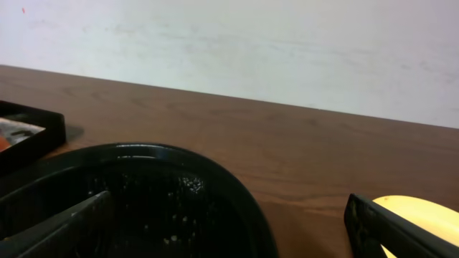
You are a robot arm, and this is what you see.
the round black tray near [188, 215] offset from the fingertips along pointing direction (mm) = 141
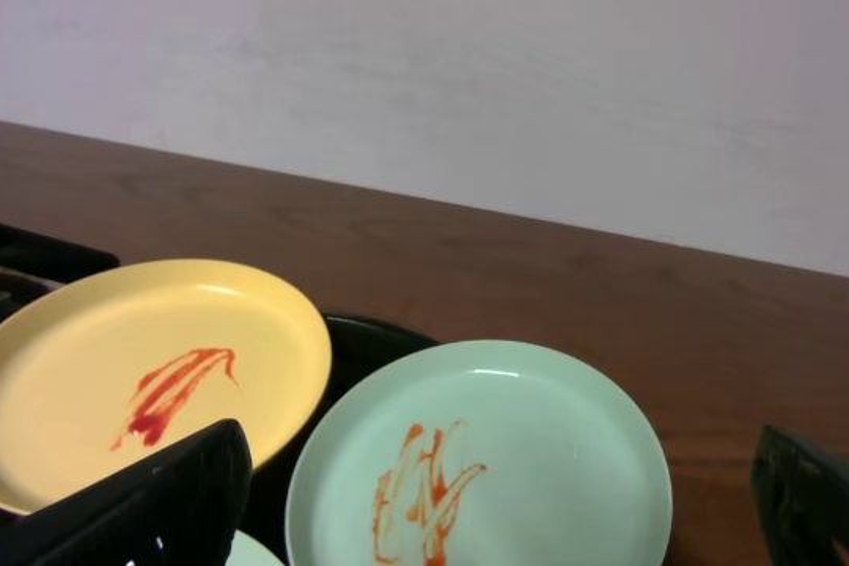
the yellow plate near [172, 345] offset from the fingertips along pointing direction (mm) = 203
